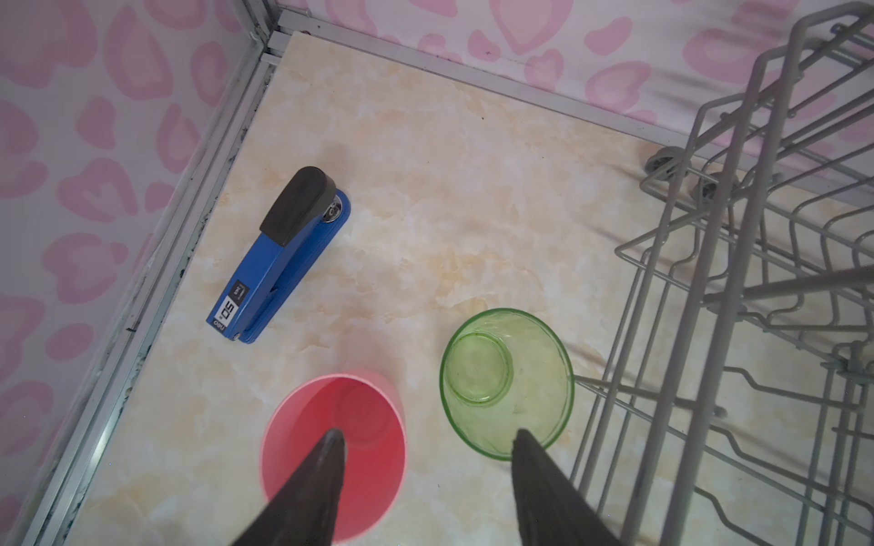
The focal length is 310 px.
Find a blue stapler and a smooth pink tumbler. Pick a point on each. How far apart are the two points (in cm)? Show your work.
Blue stapler: pixel (307, 214), depth: about 23.9 cm
Smooth pink tumbler: pixel (353, 402), depth: about 26.1 cm
Difference in the image plane: about 15.0 cm
Depth difference = 26.1 - 23.9 = 2.2 cm
Distance = sqrt(difference in the image plane^2 + depth difference^2) = sqrt(15.0^2 + 2.2^2) = 15.2 cm
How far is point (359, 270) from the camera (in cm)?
28.6
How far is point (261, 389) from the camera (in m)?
0.264
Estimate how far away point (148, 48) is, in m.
0.272
